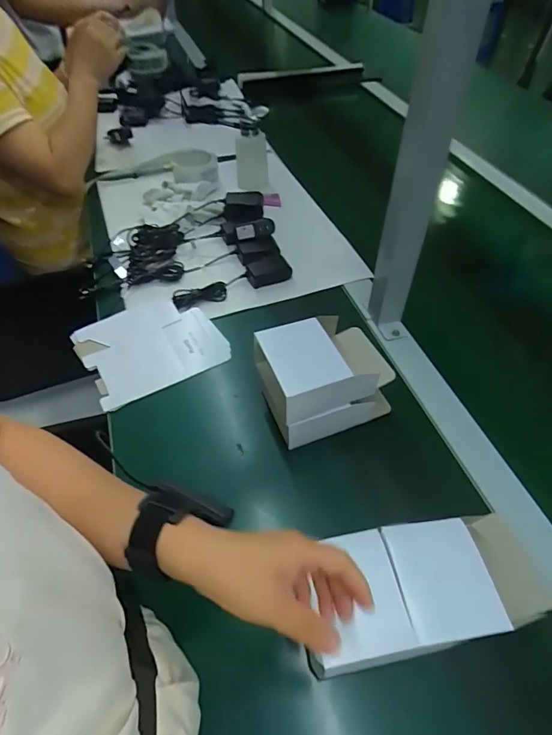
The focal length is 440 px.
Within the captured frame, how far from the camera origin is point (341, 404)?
0.51 metres

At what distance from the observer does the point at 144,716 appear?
0.27m

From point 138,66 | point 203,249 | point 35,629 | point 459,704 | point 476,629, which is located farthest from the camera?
point 138,66

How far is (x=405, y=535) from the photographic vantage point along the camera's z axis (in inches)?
16.80

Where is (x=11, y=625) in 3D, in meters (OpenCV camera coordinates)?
(-0.104, 0.102, 0.172)

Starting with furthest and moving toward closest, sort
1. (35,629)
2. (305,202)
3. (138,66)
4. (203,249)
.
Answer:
(138,66) > (305,202) > (203,249) > (35,629)

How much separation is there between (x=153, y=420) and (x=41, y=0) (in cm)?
112.2

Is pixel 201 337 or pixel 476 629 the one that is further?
pixel 201 337

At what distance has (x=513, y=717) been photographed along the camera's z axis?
17.69 inches

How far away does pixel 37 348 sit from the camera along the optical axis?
0.89 metres

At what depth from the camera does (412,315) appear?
81.0 centimetres

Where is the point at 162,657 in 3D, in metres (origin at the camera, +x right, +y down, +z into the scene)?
(-0.082, 0.209, 0.314)

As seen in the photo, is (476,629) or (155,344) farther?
(155,344)

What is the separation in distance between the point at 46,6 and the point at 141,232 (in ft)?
2.44

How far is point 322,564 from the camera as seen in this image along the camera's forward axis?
303 mm

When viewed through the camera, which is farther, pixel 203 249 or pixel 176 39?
pixel 176 39

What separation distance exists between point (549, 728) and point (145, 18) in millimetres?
1879

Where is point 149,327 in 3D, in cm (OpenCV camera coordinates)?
(-19.2, -6.2, 66.4)

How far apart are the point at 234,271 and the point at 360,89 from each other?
0.94m

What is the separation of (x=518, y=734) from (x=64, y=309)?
3.202 feet

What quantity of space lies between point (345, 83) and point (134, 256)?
1.00m

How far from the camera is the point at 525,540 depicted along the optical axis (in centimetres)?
47.8

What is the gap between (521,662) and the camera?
45.9cm
